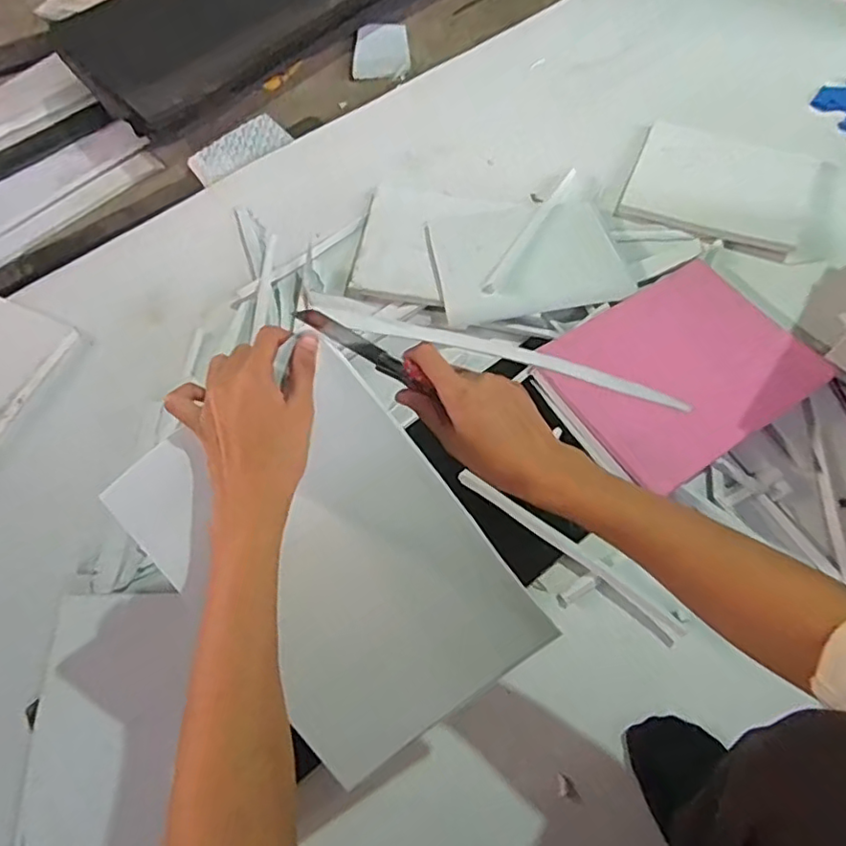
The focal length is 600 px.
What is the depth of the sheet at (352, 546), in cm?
41.1
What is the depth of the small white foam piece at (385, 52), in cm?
112.0
